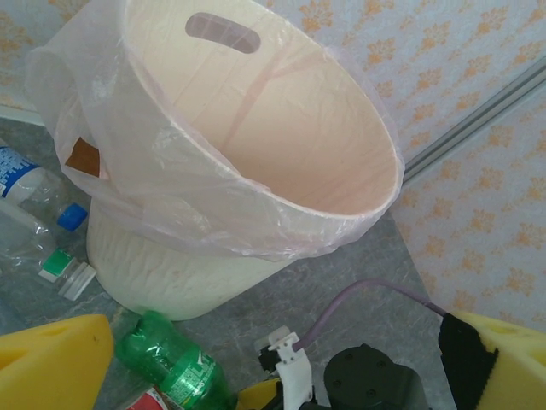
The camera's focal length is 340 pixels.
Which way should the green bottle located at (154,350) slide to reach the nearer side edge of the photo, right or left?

left

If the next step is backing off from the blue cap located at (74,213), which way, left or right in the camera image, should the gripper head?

right

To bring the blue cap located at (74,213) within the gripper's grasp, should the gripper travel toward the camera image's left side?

yes

